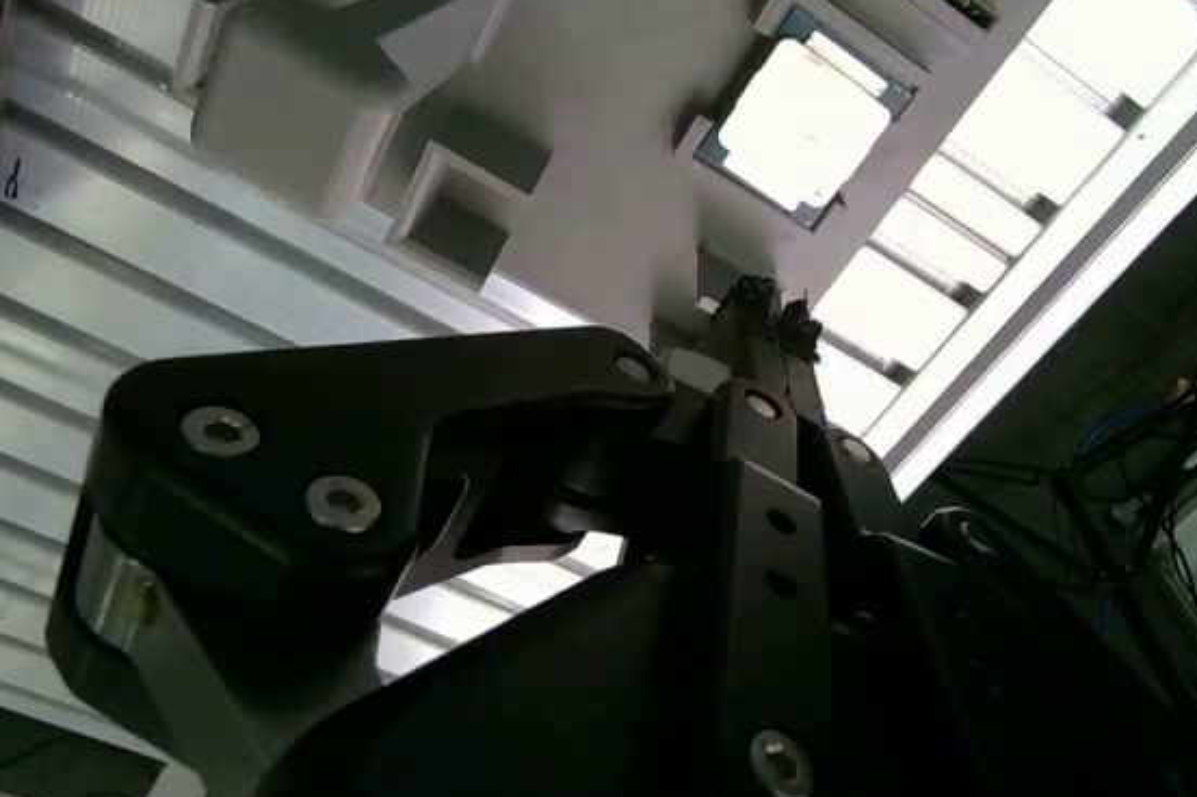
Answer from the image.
To fit around the cpu seen at (806, 118), the fingers should spread 4.4 cm.
